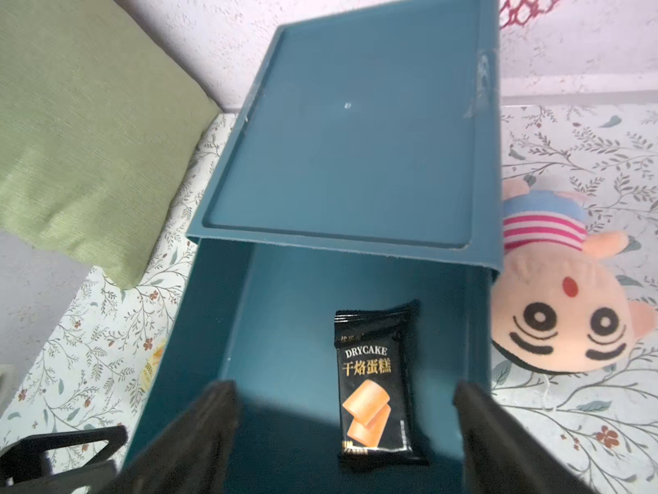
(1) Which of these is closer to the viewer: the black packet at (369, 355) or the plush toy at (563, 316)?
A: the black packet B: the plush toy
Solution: A
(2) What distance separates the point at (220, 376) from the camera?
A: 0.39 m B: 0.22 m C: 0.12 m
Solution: B
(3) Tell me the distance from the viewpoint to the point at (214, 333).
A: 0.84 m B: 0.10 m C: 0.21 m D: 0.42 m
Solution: C
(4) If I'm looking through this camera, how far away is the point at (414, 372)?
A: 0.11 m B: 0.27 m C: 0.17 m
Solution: C
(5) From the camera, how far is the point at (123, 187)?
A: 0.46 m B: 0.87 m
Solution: A
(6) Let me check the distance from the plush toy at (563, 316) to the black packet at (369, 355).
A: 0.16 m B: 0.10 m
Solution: A
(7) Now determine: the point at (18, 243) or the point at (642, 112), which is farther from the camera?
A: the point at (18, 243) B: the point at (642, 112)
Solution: A
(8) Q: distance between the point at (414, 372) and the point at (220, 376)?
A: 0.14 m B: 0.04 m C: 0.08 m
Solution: A
